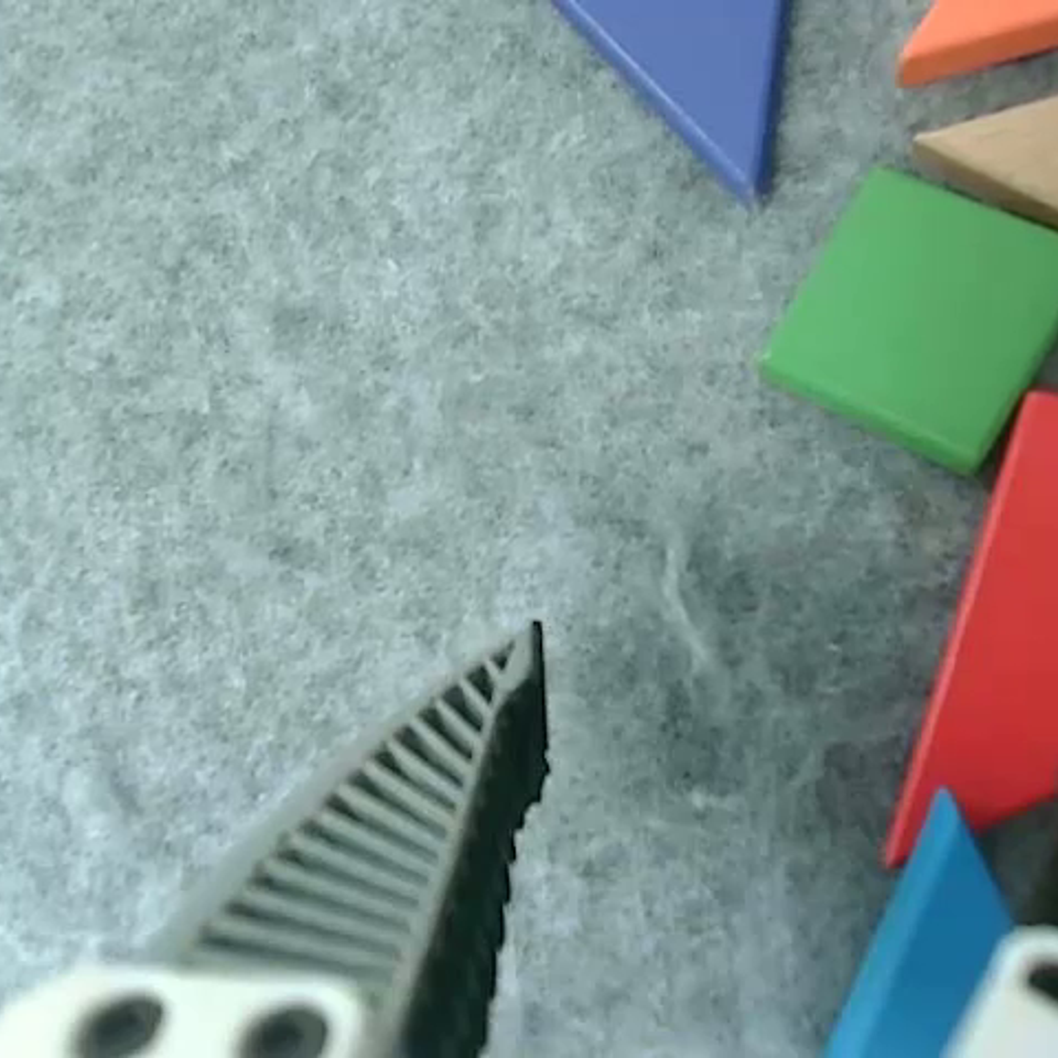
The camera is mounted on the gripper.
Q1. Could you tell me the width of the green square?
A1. 3.4 cm

